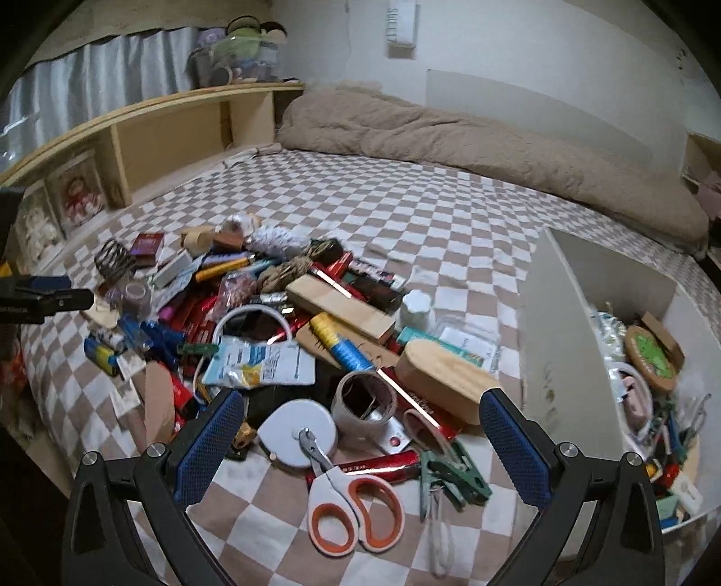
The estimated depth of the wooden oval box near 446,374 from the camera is 19.6 cm.
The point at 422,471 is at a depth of 16.7 cm.
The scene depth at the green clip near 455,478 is 15.6 cm.
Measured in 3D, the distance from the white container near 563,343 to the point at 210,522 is 28.1 cm.
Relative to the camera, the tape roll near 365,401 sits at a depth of 19.9 cm.
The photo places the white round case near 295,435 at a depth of 17.8 cm.
